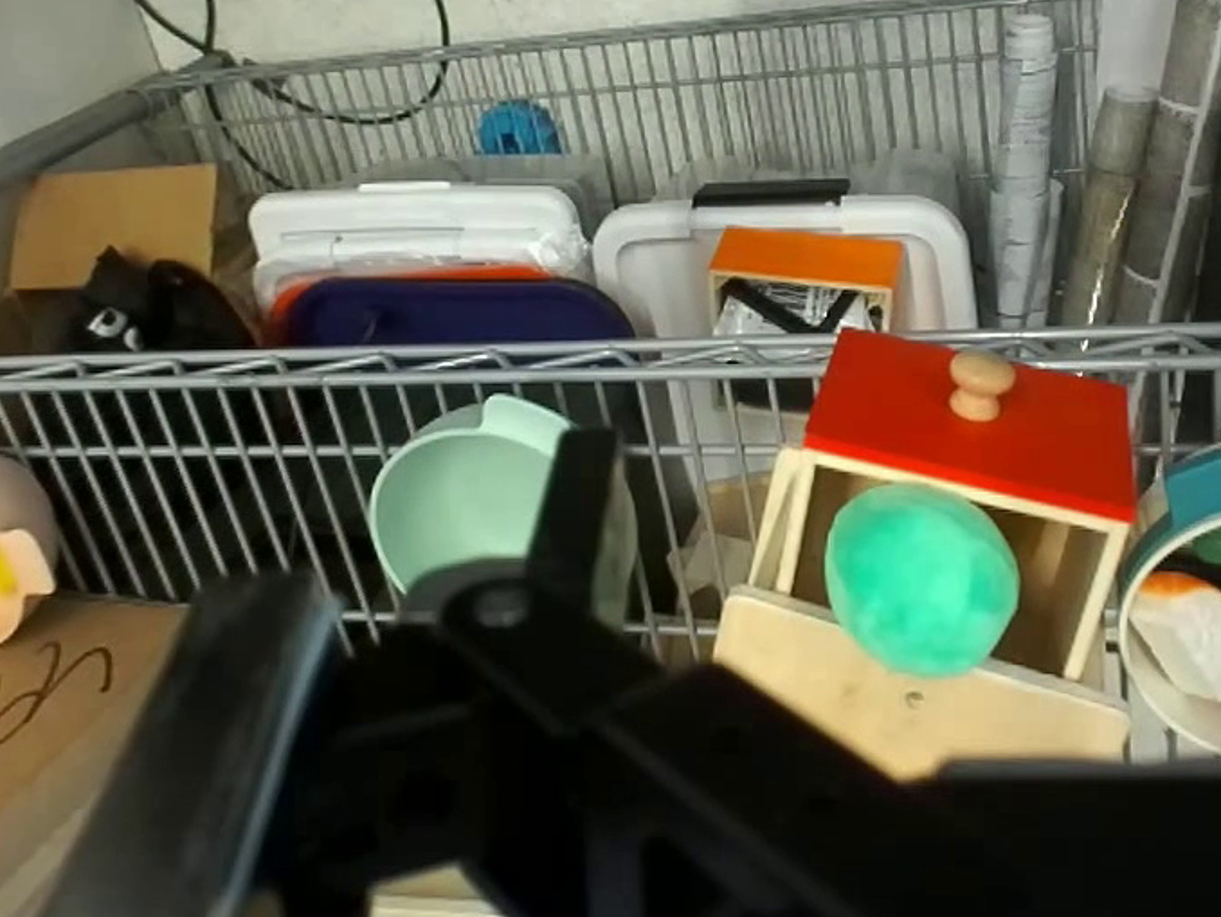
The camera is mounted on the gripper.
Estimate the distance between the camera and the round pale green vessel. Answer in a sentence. That's 16.9 in.
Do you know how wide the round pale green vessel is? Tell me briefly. Just about 2.6 in.
